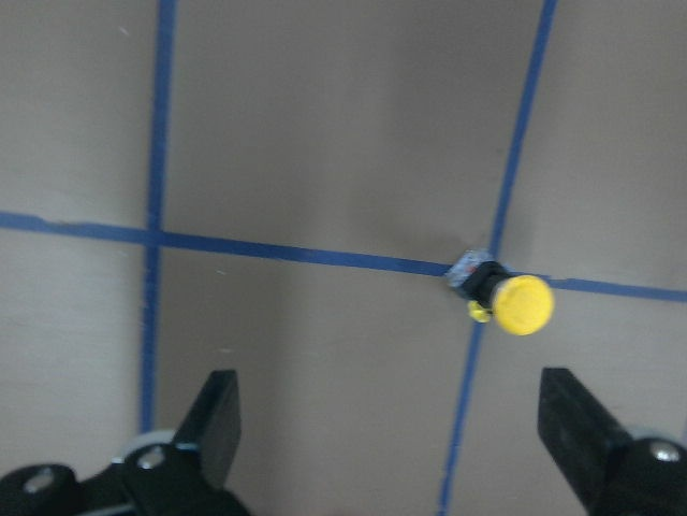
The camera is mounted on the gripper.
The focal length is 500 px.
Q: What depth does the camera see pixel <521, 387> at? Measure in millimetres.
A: around 459 millimetres
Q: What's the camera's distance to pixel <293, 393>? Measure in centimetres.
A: around 41.5 centimetres
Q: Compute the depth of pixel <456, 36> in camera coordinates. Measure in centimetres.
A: around 33.6 centimetres
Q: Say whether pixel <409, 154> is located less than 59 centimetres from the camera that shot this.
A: yes
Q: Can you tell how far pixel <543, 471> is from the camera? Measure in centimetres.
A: around 49.4 centimetres
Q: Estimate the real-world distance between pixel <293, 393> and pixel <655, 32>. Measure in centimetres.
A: around 41.1 centimetres
